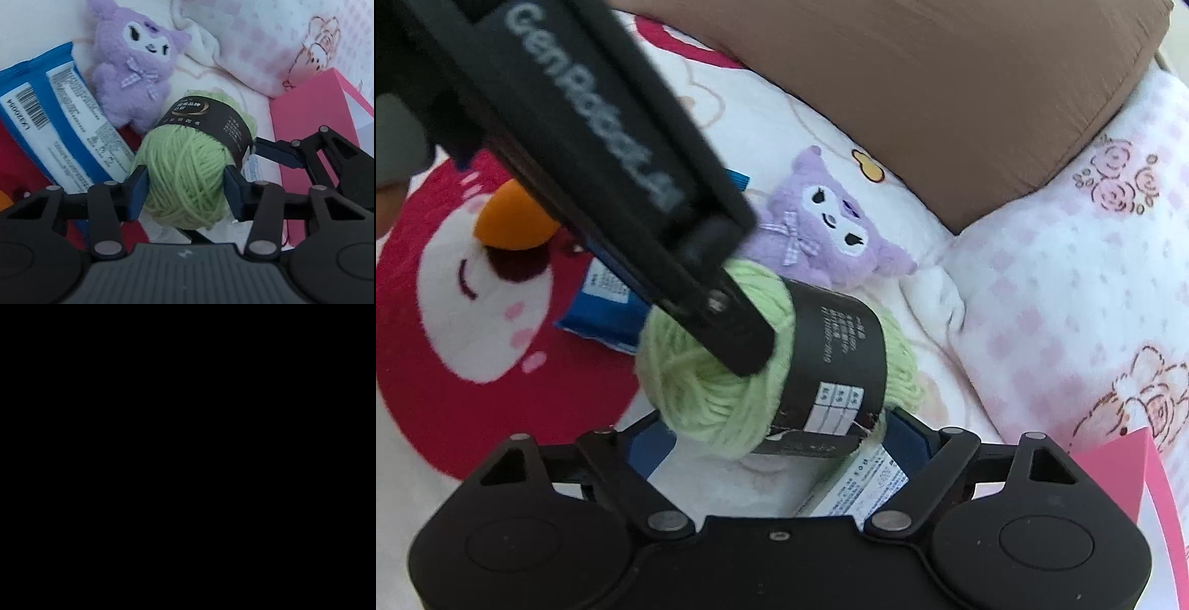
Which is closer: the purple plush toy at (x=136, y=69), the pink checked pillow at (x=305, y=9)? -> the purple plush toy
Depth estimate for the pink box at (x=333, y=118), please. -> Estimated at 27.1 centimeters.
Check which of the spot at pixel (x=190, y=13) and the green yarn ball at (x=188, y=171) is farther from the camera. -> The spot at pixel (x=190, y=13) is deeper.
